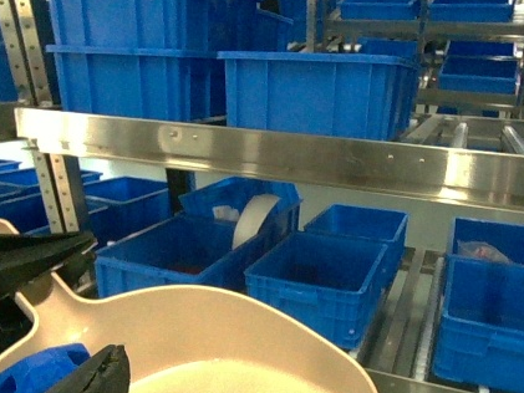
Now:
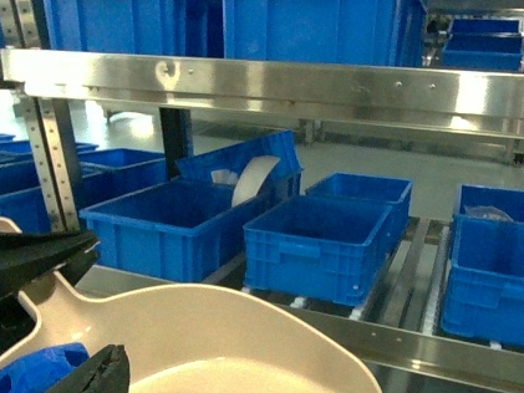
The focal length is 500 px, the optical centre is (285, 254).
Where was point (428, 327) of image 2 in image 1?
[421, 371]
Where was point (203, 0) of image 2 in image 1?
[207, 64]
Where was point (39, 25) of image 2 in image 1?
[51, 84]
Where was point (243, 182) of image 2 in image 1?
[244, 220]
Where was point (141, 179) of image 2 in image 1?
[145, 212]
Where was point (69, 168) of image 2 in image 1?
[76, 208]
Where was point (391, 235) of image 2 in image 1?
[387, 271]
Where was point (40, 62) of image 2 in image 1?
[51, 121]
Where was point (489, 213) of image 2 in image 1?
[482, 247]
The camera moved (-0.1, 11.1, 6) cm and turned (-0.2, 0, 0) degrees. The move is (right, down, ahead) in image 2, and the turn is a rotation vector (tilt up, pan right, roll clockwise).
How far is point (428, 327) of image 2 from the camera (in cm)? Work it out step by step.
Same point in image 1: (421, 371)
Lens distortion: small
With the camera's turn undone = (421, 371) rotated by (0.2, 0, 0) degrees = (421, 369)
Disparity in y = 369 − 327 = 42 px
Pixels from centre = 369 − 254 = 115 px
Depth = (focal length × move down − pixels from centre × move ahead) ÷ disparity = (500 × 11.1 − 115 × 6) ÷ 42 = (5550 − 690) ÷ 42 = 4860 ÷ 42 = 115.7 cm
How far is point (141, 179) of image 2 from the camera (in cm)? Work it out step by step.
Same point in image 1: (145, 212)
Lens distortion: small
With the camera's turn undone = (145, 212) rotated by (0.2, 0, 0) degrees = (145, 210)
Disparity in y = 210 − 179 = 31 px
Pixels from centre = 210 − 254 = -44 px
Depth = (focal length × move down − pixels from centre × move ahead) ÷ disparity = (500 × 11.1 − (-44) × 6) ÷ 31 = (5550 − (-264)) ÷ 31 = 5814 ÷ 31 = 187.5 cm
